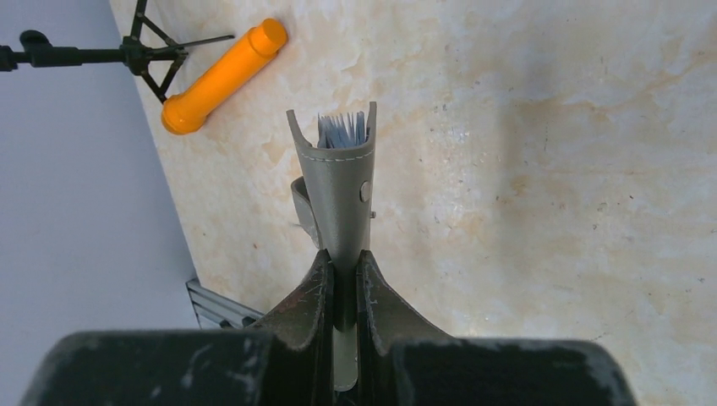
the spot at pixel (x=257, y=293) further from lens than the spot at pixel (x=670, y=353)
Options: Yes | No
Yes
Determine whether the spot at pixel (x=593, y=230) is located at a distance greater than 400 millimetres from the camera.
Options: No | Yes
No
Which would the camera see as farther away: the spot at pixel (x=103, y=143) or the spot at pixel (x=502, y=282)?
Options: the spot at pixel (x=502, y=282) | the spot at pixel (x=103, y=143)
the spot at pixel (x=103, y=143)
what is the distance from camera to the spot at pixel (x=328, y=41) minus the distance to the spot at pixel (x=406, y=326)
Options: 229 millimetres | 124 millimetres | 423 millimetres | 781 millimetres
229 millimetres
Estimate how far the spot at pixel (x=593, y=230) lies from the spot at pixel (x=502, y=282) in the physical scene.
Options: 163 millimetres | 36 millimetres | 76 millimetres
76 millimetres
